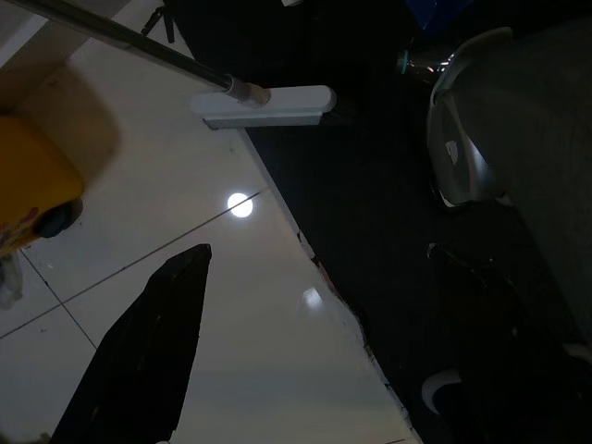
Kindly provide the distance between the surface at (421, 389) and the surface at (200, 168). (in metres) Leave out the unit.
0.564
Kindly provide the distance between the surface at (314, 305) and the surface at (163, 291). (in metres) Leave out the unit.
0.615
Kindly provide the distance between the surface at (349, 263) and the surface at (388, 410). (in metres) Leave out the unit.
0.300
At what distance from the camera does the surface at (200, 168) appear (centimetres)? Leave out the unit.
66.2
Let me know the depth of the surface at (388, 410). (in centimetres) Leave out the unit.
70.5
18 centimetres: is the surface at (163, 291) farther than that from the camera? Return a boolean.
False
